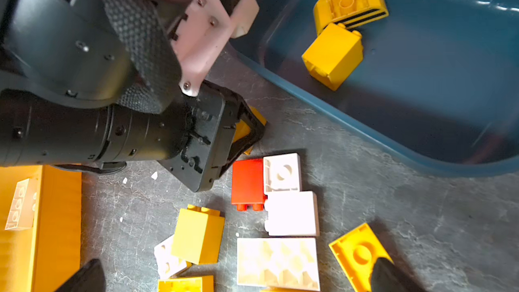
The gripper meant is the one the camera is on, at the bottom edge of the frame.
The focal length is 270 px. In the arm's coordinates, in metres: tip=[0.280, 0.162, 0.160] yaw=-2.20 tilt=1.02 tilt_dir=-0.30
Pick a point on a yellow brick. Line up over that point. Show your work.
Yellow brick: at (198, 235)
Spot straight below the gripper: (311, 270)
Gap right in the picture ≈ -0.092 m
Gap up in the picture ≈ 0.026 m
Picture right, in the arm's axes = (cos(yaw), sin(yaw)) = (cos(-2.20), sin(-2.20)) = (-0.589, -0.808)
Picture up, in the arm's axes = (-sin(yaw), cos(yaw)) = (0.808, -0.589)
Move = gap right × picture right + gap up × picture up = -0.092 × (-0.589, -0.808) + 0.026 × (0.808, -0.589) = (0.075, 0.059) m
Goal = tip + move = (0.280, 0.162) + (0.075, 0.059) = (0.355, 0.221) m
Length of the move = √(0.075² + 0.059²) = 0.095 m
Lined up to begin with (within 0.02 m)? 0.095 ≥ 0.02, so no
